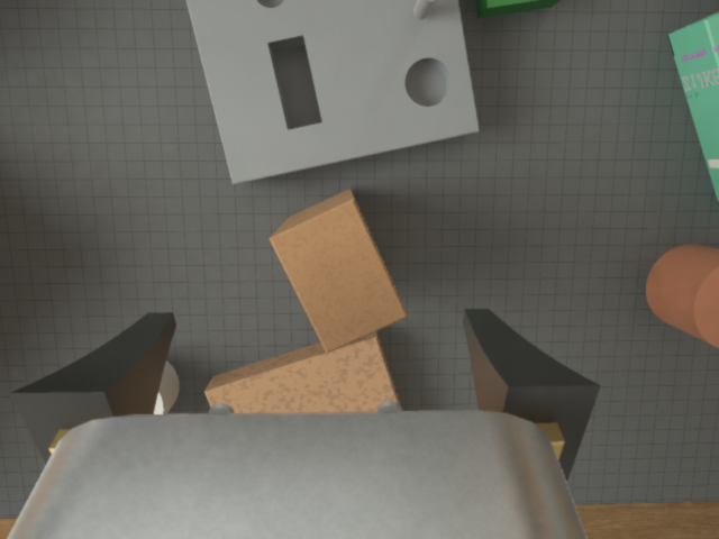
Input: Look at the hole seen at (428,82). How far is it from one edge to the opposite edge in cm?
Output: 2cm
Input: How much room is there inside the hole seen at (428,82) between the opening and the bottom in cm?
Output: 1cm
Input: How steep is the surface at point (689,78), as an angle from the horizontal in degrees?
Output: 90 degrees
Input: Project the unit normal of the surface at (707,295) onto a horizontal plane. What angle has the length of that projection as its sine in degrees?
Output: 0 degrees
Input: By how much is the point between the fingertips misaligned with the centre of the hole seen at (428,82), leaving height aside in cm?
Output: 9cm
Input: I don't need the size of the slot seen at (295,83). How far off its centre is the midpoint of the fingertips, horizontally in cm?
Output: 8cm
